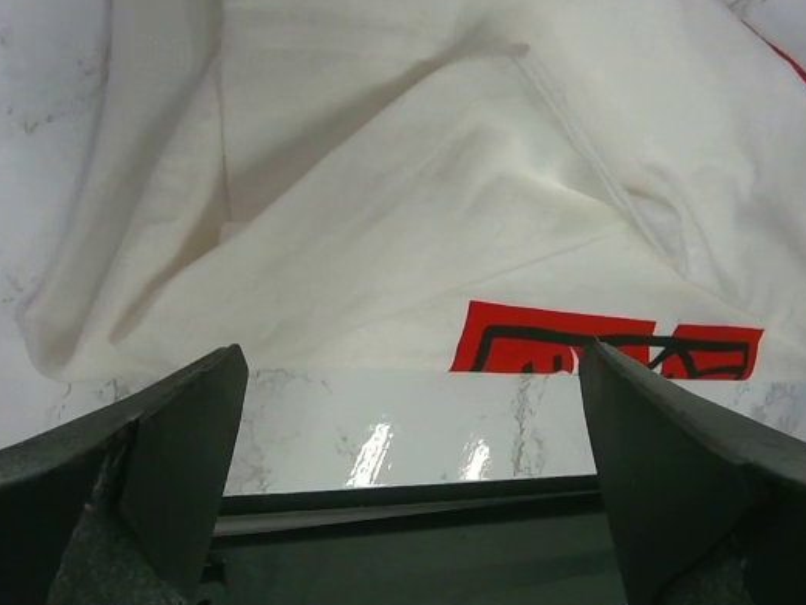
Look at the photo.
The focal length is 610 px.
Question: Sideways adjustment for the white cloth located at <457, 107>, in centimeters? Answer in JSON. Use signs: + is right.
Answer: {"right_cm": 1.8}

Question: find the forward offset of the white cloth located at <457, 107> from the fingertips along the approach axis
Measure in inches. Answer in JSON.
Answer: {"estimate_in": 5.0}

